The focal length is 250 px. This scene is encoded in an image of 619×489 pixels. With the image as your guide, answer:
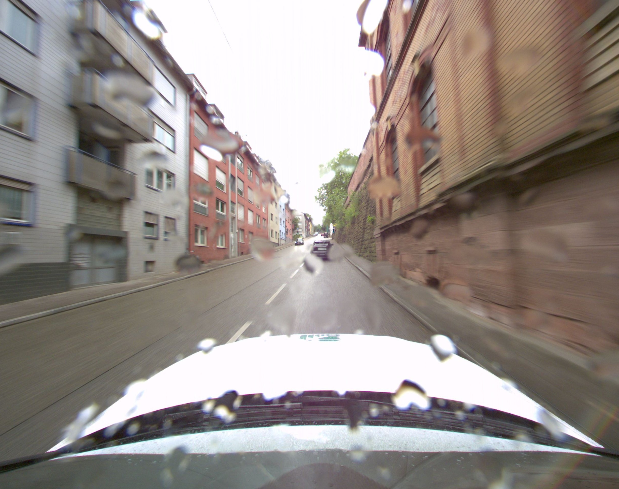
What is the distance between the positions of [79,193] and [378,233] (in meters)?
12.5

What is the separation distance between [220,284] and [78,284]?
16.9ft

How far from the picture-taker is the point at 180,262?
613 inches

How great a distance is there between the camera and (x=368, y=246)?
17.8 metres

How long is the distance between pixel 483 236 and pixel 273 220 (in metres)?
40.5

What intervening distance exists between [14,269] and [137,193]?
5.67 m

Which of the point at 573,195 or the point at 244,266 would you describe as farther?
the point at 244,266

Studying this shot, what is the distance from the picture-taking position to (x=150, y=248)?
13.0 meters

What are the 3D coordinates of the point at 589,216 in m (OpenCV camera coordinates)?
(3.24, -0.32, 2.75)

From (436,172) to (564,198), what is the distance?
12.8 ft

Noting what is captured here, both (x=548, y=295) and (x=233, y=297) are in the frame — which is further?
(x=233, y=297)

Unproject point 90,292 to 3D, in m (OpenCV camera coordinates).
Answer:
(-7.77, 1.66, 9.02)

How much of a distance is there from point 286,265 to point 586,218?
14103 millimetres

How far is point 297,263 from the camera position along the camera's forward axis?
1775cm

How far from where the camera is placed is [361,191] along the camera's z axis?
85.7 feet

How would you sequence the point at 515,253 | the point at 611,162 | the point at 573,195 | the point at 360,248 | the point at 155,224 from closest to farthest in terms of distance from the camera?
the point at 611,162 < the point at 573,195 < the point at 515,253 < the point at 155,224 < the point at 360,248

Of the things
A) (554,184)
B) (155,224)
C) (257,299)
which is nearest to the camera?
(554,184)

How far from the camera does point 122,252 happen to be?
37.1ft

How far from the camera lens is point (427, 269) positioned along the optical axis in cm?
698

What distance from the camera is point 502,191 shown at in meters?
3.83

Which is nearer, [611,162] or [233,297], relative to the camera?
[611,162]

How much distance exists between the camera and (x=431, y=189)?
6841mm

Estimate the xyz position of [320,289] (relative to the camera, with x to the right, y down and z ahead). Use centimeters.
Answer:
(35, 143, 804)
